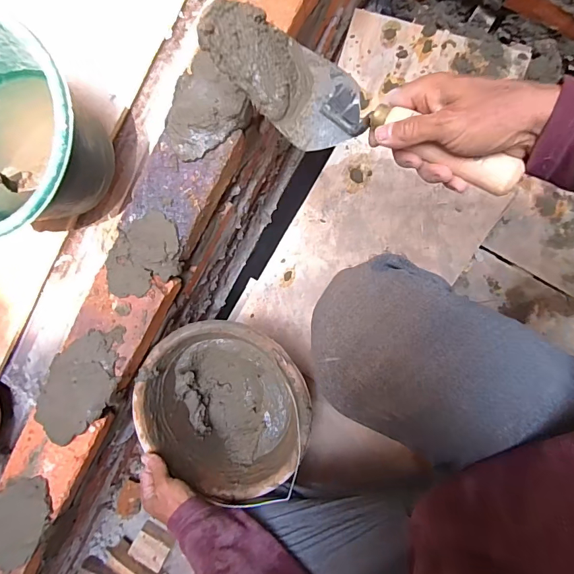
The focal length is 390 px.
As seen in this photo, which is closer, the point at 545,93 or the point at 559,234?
the point at 545,93

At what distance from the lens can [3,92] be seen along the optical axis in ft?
1.837

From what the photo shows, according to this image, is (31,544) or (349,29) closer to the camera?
(31,544)

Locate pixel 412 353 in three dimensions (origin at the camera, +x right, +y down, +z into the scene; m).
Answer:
(0.078, 0.041, 0.243)

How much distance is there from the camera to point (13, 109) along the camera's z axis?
22.06 inches

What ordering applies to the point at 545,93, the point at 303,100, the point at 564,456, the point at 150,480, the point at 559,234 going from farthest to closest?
1. the point at 559,234
2. the point at 150,480
3. the point at 303,100
4. the point at 545,93
5. the point at 564,456

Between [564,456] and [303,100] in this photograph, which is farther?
[303,100]

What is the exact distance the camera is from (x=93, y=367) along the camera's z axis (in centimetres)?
52.9

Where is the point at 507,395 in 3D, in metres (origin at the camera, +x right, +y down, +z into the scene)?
(0.146, 0.072, 0.259)

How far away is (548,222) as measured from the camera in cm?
66.0

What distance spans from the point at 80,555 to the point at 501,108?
3.355 ft

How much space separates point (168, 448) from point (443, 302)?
47.7cm

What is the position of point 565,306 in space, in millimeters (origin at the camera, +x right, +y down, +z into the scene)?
(469, 33, 659)

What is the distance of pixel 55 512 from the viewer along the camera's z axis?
0.551 metres

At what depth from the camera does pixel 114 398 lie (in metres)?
0.556

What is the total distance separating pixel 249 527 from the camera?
49.5 centimetres

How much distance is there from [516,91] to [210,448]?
61.3cm

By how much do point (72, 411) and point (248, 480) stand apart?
26.3 centimetres

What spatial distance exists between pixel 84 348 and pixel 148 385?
0.105m

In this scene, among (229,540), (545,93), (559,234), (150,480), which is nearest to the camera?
(545,93)

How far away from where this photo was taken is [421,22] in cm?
67.1

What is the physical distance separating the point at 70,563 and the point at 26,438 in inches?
15.87

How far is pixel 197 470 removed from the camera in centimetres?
57.6
